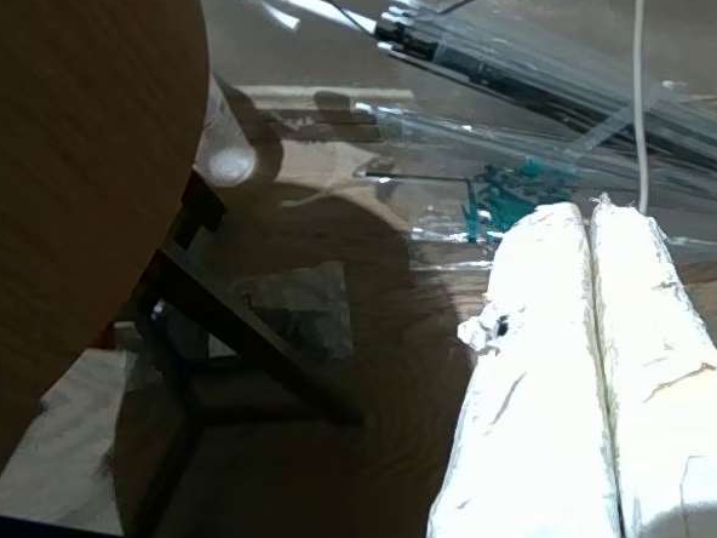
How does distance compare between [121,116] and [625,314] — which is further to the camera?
[121,116]

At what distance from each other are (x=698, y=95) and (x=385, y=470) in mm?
481

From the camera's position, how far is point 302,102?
87.3 cm

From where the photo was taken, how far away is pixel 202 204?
34.72 inches

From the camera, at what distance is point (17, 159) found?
0.28 metres

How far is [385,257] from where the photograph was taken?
83.0 cm

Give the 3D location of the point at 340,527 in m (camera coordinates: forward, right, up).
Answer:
(0.737, -0.014, -0.241)

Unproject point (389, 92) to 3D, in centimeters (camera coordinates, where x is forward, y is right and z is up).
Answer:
(82.3, 3.4, 18.2)

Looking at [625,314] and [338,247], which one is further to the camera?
[338,247]

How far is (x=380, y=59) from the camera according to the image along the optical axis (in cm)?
77.5

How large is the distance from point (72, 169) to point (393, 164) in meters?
0.59

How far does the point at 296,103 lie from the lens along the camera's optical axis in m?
0.88

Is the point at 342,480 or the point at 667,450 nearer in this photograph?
the point at 667,450

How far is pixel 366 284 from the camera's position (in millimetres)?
824

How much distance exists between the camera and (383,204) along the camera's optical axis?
0.85 m

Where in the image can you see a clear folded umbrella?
(712,160)

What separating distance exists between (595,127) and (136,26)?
43.9 cm

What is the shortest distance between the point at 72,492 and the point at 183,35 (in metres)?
0.59
